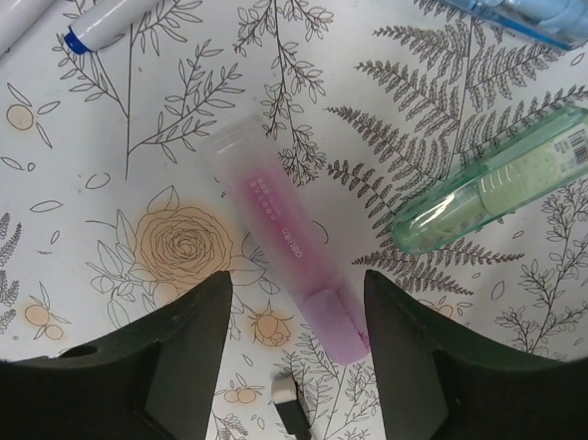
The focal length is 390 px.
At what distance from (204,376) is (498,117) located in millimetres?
140

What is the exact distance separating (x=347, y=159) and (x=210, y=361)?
8.9 centimetres

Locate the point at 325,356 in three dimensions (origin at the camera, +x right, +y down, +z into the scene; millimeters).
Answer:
(16, 68, 194)

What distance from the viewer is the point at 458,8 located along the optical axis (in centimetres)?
12.9

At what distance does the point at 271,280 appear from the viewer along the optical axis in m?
0.17

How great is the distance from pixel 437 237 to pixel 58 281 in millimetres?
163

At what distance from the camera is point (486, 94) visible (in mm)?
147

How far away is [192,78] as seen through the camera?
0.14m

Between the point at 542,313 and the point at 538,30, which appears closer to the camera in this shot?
the point at 538,30

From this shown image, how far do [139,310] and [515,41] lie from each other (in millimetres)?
188

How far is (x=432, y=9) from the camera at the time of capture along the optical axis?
13.5 centimetres

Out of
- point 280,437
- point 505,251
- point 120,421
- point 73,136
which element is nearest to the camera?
point 120,421

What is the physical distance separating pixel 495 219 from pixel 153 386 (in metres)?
0.15

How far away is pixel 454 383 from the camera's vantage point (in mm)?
59

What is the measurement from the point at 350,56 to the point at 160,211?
0.10 meters

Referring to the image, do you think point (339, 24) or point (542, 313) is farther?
point (542, 313)

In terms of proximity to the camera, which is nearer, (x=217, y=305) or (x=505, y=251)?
(x=217, y=305)

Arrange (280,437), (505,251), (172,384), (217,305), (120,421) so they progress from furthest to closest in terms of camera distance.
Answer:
(280,437) > (505,251) > (217,305) > (172,384) > (120,421)

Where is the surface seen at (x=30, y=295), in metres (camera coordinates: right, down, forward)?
(-0.117, 0.033, 0.173)

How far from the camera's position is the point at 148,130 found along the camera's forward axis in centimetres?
14.7

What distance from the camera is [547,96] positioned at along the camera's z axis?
0.15 meters

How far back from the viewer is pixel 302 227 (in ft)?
0.51

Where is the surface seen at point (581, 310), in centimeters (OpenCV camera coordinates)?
(14.3, 4.5, 18.9)
